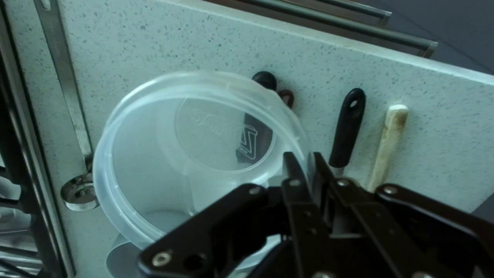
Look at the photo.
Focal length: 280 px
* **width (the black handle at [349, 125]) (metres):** 0.027
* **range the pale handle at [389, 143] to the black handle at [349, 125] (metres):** 0.067
